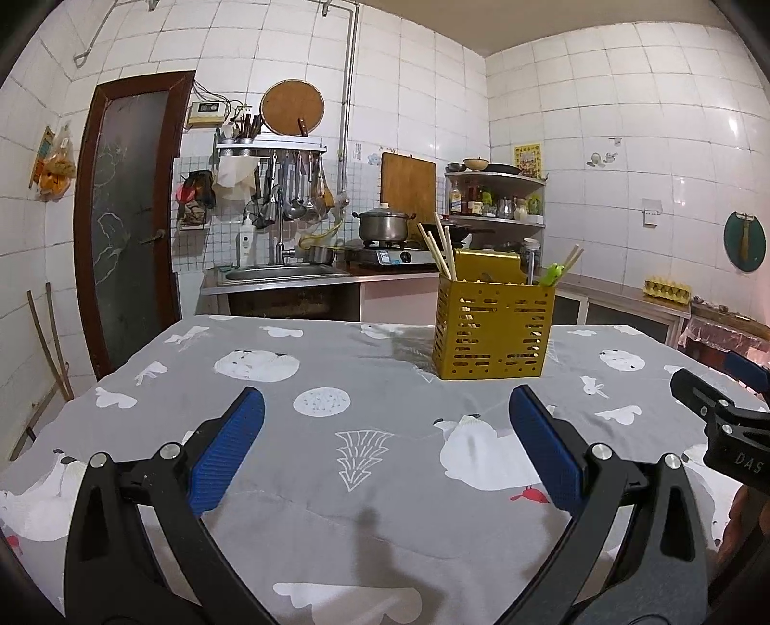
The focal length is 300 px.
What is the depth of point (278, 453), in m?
0.220
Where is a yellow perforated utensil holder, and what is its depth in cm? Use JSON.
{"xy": [494, 330], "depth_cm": 36.3}
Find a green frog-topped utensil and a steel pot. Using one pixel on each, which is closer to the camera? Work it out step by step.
Green frog-topped utensil: pixel (550, 274), depth ≈ 34.4 cm
Steel pot: pixel (383, 226), depth ≈ 139.9 cm
Comparison: 34.4 < 139.9
Closer: green frog-topped utensil
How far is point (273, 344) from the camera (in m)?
0.448
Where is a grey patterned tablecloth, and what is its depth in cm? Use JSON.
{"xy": [337, 385], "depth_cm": 34.6}
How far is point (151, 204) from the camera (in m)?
1.100
